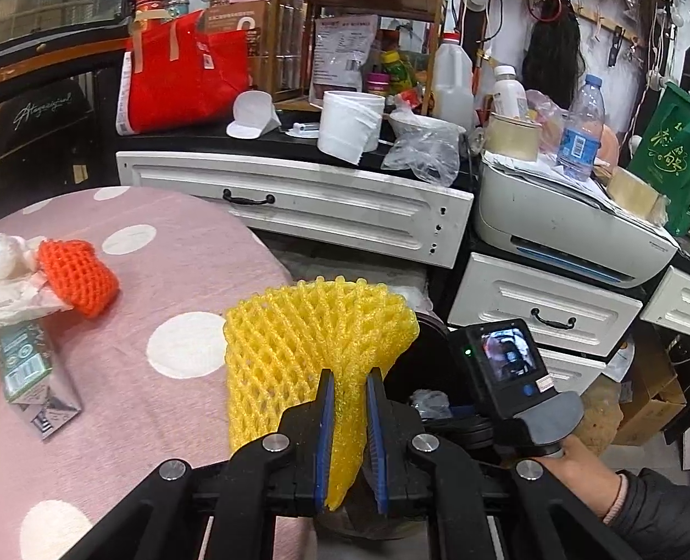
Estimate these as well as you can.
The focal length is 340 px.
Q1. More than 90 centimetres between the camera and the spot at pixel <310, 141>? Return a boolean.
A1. false

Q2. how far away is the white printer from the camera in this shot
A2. About 45.4 centimetres from the camera.

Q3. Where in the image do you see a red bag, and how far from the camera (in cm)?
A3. <182, 79>, 53.8 centimetres

